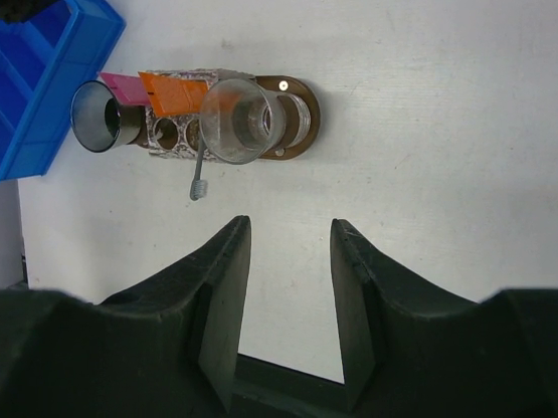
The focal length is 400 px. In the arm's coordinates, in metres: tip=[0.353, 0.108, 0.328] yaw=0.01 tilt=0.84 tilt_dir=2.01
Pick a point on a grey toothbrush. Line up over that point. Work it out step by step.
Grey toothbrush: at (199, 186)
Where the gripper would land: (413, 159)
Error right in the picture ~ -0.180 m
Error up in the picture ~ -0.022 m
Picture right, in the arm's axes = (cos(yaw), sin(yaw)) = (cos(0.01), sin(0.01)) = (1.000, 0.010)
Picture up, in the arm's axes = (-sin(yaw), cos(yaw)) = (-0.010, 1.000)
Move = error right * picture right + error up * picture up = -0.180 * (1.000, 0.010) + (-0.022) * (-0.010, 1.000) = (-0.180, -0.024) m
New position = tip + move = (0.353, 0.108) + (-0.180, -0.024) = (0.173, 0.084) m
Length of the move = sqrt((-0.180)**2 + (-0.024)**2) = 0.182 m
Lined up before the move (within 0.02 m)? 0.182 >= 0.02, so no
